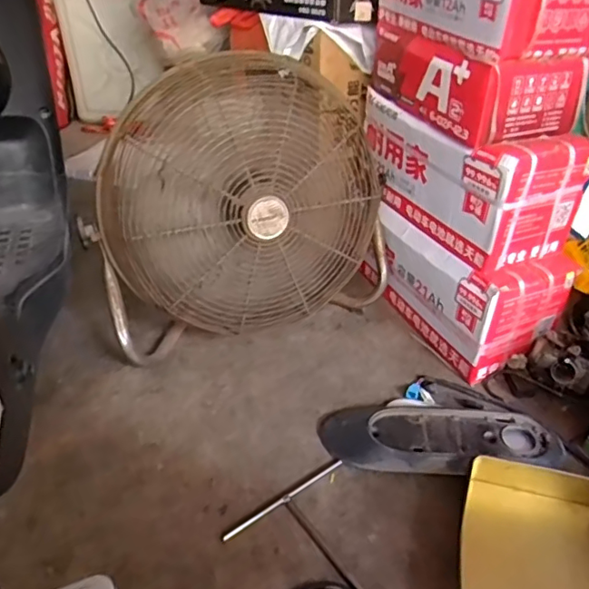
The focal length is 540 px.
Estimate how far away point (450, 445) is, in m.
0.820
